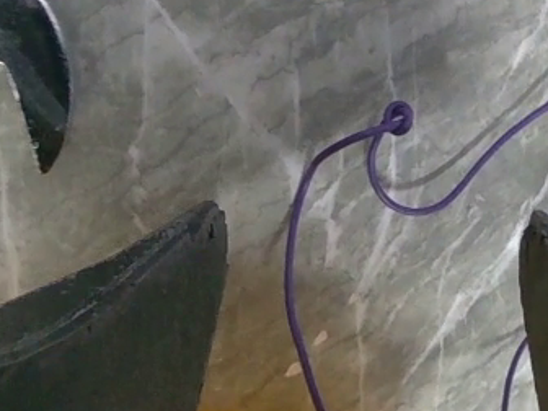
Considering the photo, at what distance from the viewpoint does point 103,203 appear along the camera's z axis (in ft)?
0.509

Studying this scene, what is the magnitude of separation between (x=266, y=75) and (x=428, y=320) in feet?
0.290

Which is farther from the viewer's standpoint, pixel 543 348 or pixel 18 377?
pixel 543 348

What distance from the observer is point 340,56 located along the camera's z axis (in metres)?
0.157

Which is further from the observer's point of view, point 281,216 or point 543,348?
point 281,216

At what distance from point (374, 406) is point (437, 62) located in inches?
3.98

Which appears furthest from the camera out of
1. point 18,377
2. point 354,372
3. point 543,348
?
point 354,372

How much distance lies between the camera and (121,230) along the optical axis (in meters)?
0.159

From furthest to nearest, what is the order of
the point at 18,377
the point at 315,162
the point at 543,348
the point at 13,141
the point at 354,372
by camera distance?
the point at 354,372
the point at 315,162
the point at 13,141
the point at 543,348
the point at 18,377

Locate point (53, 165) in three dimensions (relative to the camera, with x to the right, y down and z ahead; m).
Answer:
(-0.042, -0.008, 0.148)

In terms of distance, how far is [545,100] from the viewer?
180mm

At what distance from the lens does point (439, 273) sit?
0.633 feet

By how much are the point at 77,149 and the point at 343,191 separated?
6.1cm

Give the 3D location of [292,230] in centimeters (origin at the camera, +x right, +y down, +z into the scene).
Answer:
(0.5, 0.6, 17.2)

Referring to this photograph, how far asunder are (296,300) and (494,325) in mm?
68

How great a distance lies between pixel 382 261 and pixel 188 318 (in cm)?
7.1

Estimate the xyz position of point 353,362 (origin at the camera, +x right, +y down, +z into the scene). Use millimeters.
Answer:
(22, 43, 196)

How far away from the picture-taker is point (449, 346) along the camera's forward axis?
0.206m

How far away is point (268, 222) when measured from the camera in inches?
6.67

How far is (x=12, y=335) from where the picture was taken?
0.285ft

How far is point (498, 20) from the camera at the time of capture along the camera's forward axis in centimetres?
16.5

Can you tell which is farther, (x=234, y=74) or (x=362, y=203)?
(x=362, y=203)
